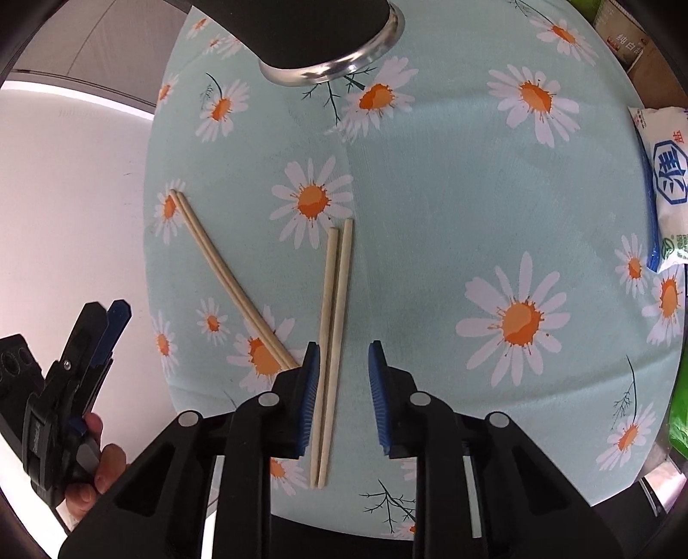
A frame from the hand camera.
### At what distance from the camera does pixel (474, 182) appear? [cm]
11.4 cm

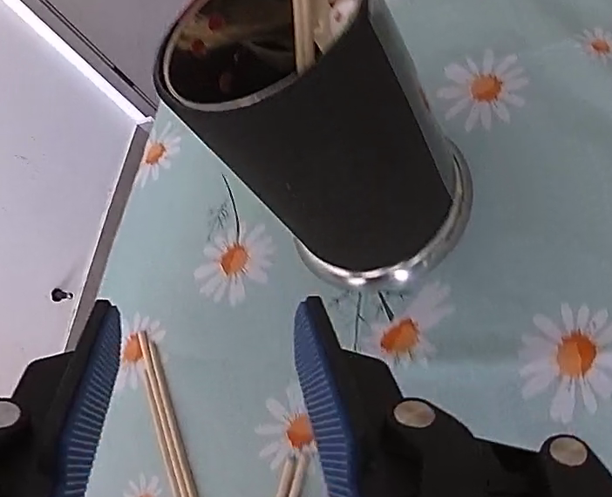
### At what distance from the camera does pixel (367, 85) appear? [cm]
20.0 cm

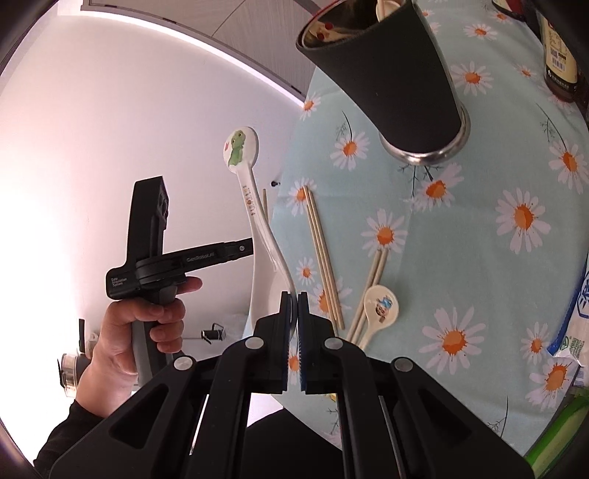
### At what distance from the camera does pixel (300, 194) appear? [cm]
33.4 cm

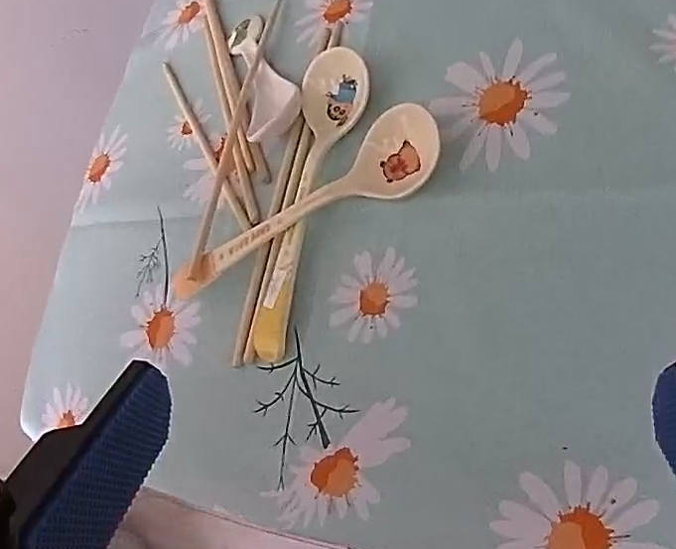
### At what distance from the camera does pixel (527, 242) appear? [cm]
22.9 cm

